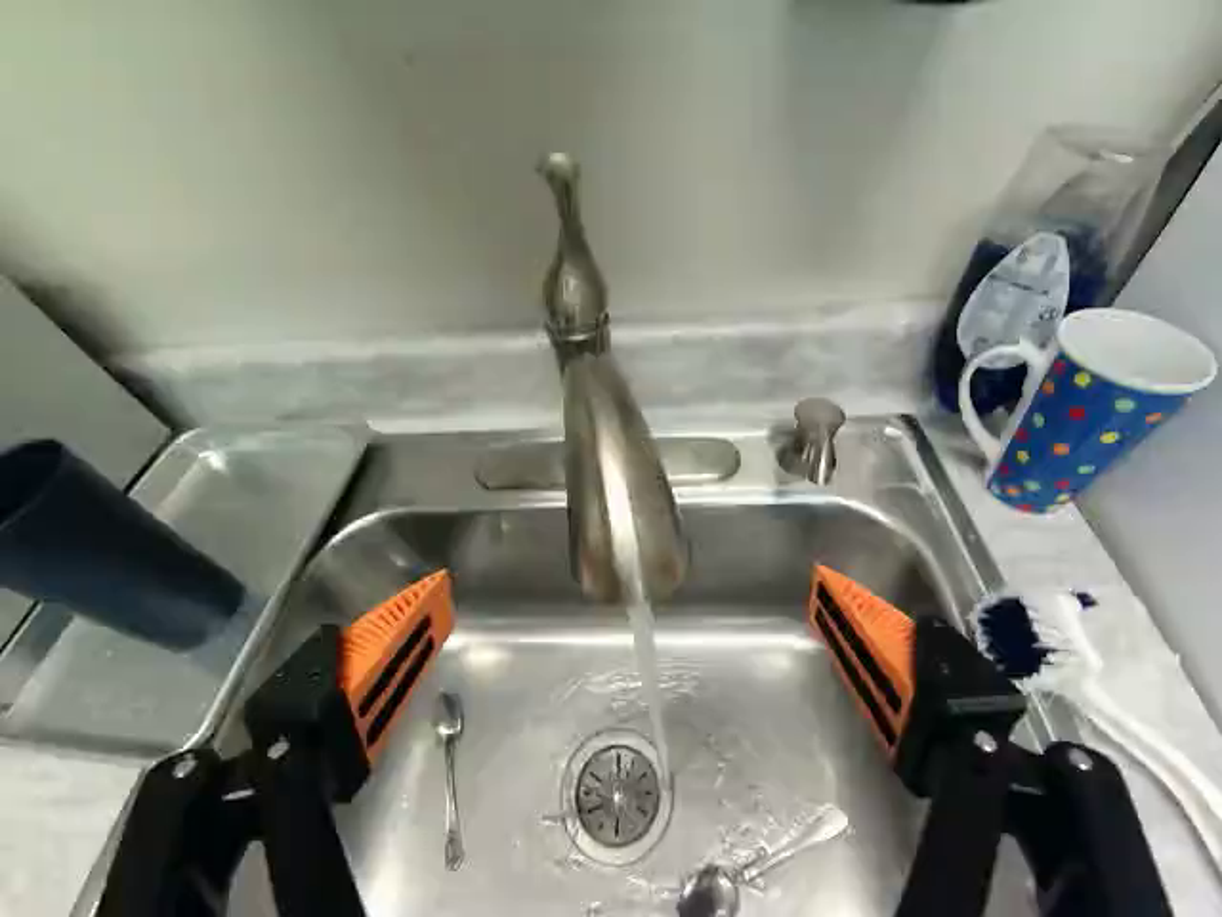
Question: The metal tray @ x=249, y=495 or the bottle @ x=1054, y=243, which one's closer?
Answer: bottle

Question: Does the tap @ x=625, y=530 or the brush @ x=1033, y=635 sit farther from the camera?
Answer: brush

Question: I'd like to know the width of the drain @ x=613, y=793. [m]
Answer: 0.099

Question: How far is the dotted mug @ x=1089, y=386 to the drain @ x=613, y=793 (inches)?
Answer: 20.6

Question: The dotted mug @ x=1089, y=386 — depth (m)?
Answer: 0.286

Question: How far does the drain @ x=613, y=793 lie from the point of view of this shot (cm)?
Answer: 46.4

